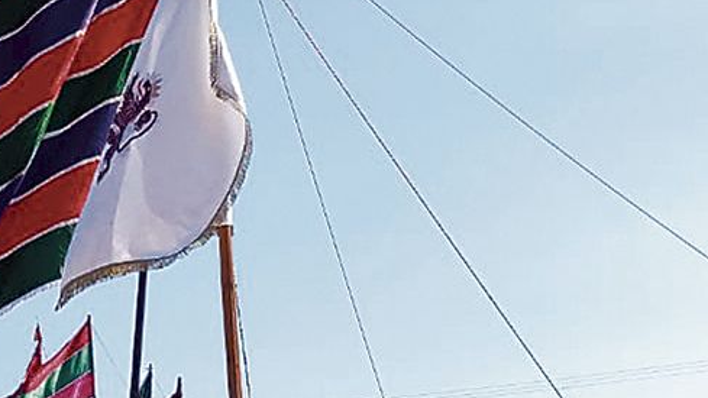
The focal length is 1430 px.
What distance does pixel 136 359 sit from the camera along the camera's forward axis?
1458 cm

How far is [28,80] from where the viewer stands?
7.36 meters

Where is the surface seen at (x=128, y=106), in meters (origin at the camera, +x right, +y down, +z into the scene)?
(-1.02, -0.42, 6.43)

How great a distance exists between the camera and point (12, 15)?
744 centimetres

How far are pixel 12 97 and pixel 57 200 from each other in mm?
803

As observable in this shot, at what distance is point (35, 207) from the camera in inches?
274

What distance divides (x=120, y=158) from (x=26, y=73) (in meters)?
1.41

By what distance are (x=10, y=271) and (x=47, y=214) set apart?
13.7 inches

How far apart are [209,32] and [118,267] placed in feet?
3.62

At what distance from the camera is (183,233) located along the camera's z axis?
19.7 ft

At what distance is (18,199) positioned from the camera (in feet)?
23.2

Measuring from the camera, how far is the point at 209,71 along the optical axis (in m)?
6.16

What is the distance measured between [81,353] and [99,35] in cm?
836

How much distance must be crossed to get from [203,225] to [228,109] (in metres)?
0.53

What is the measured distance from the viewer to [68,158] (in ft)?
22.7

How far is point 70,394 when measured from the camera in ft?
47.6

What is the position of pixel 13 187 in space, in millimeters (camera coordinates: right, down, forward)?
(-1738, -64, 7176)

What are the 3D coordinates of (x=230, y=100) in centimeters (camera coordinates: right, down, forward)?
(-53, -42, 610)
